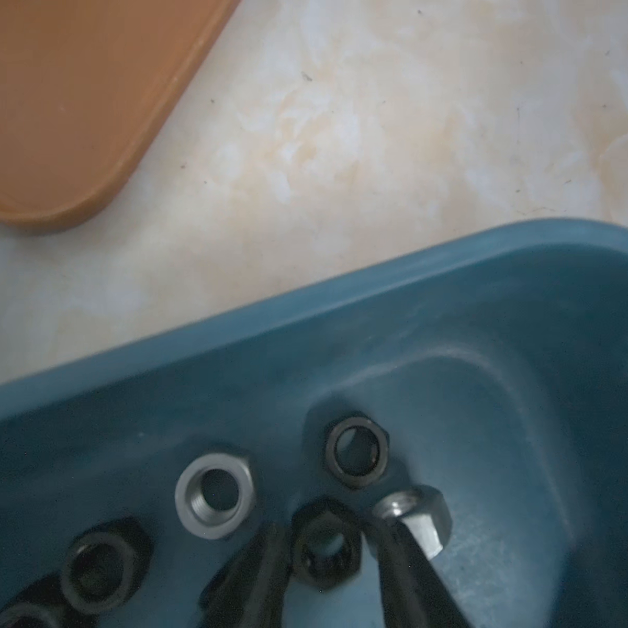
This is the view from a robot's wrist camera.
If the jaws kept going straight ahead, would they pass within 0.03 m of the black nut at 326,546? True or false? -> true
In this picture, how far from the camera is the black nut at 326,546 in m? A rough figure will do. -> 0.11
